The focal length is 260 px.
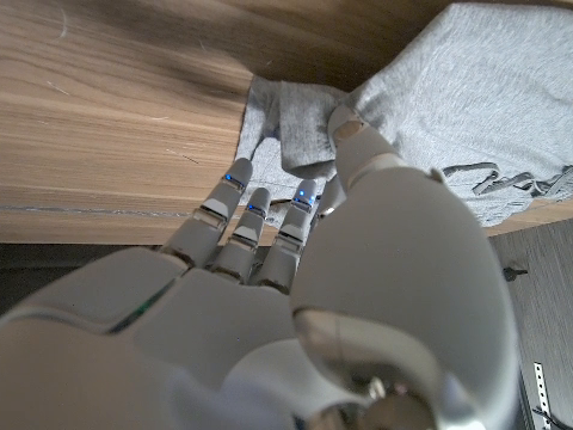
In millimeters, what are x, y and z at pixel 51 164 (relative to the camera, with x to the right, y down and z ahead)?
(-242, -48, 281)

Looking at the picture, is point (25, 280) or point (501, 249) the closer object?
point (25, 280)

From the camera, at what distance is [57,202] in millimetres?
382

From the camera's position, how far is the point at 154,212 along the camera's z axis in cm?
44.2

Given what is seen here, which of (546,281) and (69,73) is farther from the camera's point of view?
(546,281)

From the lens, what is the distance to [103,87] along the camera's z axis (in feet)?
0.620

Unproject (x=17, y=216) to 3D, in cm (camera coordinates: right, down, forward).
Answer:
(-42.7, 0.3, 43.1)

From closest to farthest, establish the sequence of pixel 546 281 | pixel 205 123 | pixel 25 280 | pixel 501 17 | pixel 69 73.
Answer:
1. pixel 501 17
2. pixel 69 73
3. pixel 205 123
4. pixel 25 280
5. pixel 546 281

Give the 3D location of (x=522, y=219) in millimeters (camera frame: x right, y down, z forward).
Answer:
(548, 9, 600)

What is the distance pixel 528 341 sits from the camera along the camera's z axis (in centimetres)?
161.8

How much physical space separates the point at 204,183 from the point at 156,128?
4.51 inches

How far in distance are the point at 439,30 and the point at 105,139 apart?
26.7cm

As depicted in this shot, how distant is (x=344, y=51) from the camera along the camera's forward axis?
168 millimetres

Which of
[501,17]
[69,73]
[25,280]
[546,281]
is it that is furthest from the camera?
[546,281]

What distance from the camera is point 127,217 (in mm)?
458

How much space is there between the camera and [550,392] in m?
1.502

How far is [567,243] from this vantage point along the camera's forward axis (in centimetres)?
148.8

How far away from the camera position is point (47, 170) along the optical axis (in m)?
0.293

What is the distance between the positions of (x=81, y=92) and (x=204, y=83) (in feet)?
0.288

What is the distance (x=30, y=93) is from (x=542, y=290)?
2288 mm

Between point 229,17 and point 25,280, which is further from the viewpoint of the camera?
point 25,280

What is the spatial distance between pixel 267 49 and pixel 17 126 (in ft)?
0.714

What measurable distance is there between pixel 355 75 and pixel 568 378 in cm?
220.9
